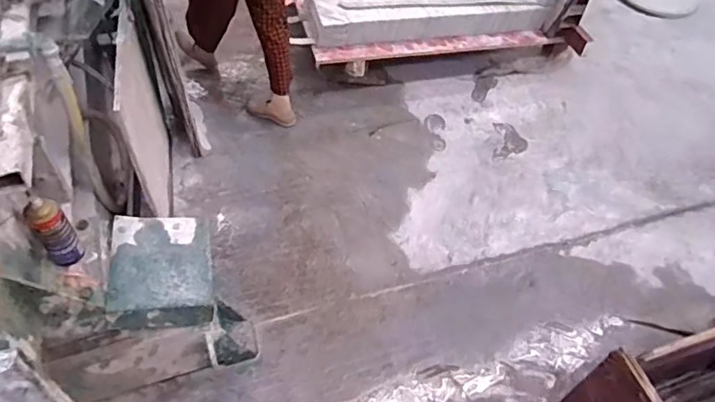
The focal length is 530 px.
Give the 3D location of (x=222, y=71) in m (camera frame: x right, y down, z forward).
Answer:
(-0.543, -0.518, 2.113)

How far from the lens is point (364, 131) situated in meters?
1.970

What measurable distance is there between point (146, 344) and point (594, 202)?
1498mm

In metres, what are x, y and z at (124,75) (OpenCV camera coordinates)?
(-0.552, -0.297, 1.246)

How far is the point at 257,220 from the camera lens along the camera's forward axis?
1.695 metres

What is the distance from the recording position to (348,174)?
1846 millimetres

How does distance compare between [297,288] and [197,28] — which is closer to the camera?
[297,288]

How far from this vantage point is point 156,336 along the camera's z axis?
1158 mm

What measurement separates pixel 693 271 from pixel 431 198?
2.833 ft

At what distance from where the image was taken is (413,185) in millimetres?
1836

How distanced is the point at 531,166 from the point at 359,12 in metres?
0.835

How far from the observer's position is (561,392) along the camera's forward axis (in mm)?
1392

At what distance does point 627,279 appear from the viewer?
1.643 meters

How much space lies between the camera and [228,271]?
1560 mm

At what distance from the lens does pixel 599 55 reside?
2.381 meters

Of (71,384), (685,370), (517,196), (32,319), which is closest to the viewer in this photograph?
(32,319)

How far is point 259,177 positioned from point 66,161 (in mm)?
627

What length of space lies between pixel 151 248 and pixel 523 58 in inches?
69.38

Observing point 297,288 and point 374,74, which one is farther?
point 374,74

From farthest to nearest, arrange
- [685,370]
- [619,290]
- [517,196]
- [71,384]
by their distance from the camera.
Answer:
[517,196]
[619,290]
[685,370]
[71,384]

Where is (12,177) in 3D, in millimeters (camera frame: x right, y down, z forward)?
(-595, -41, 907)

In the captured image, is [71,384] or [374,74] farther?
[374,74]

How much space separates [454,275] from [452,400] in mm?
380
